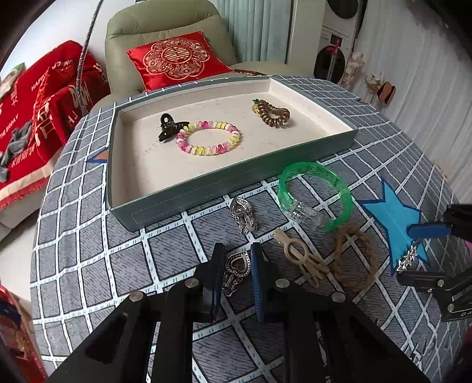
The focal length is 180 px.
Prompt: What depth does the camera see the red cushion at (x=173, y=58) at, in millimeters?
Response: approx. 589 mm

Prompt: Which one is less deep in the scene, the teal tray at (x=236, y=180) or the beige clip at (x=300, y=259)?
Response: the beige clip

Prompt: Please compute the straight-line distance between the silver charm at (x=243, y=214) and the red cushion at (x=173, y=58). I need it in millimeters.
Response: approx. 837 mm

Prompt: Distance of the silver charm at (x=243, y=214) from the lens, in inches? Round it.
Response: approx. 6 in

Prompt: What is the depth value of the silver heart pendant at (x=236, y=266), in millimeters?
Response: approx. 122 mm

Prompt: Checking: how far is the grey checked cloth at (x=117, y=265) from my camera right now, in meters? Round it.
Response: approx. 0.12 m

